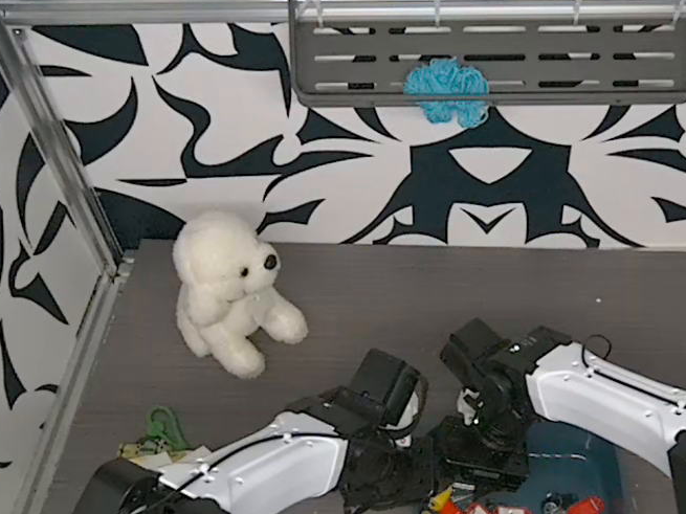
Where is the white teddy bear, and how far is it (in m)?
(226, 273), 0.955 m
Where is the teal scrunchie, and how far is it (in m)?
(447, 79), 0.924 m
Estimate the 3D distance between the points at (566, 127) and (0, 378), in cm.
80.9
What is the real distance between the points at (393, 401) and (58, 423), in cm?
58.1
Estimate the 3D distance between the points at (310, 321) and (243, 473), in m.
0.578
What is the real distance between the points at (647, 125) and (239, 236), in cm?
57.4
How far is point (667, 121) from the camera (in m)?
1.097
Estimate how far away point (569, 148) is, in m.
1.133
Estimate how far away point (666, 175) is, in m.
1.161
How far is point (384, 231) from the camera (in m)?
1.239
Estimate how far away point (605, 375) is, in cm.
68.5
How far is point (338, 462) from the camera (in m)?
0.658
